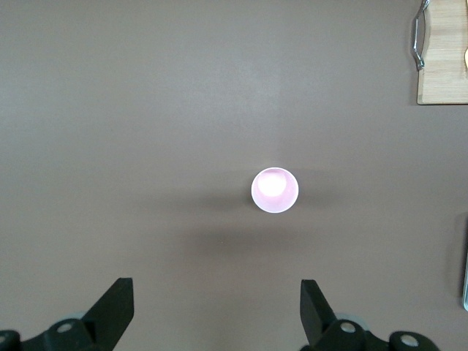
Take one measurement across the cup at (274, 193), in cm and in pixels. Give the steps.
Real size ≈ 8.8 cm
Endpoints: (274, 167), (274, 213)
Apparent size = 213 - 167 = 46 px
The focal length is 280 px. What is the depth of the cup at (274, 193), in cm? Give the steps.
Depth = focal length * real size / apparent size = 280 * 8.8 / 46 = 53.6 cm
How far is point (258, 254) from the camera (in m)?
0.568
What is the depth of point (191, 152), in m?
0.542
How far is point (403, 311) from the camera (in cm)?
57.6
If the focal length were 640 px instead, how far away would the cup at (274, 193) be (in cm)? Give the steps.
Depth = focal length * real size / apparent size = 640 * 8.8 / 46 = 122.4 cm
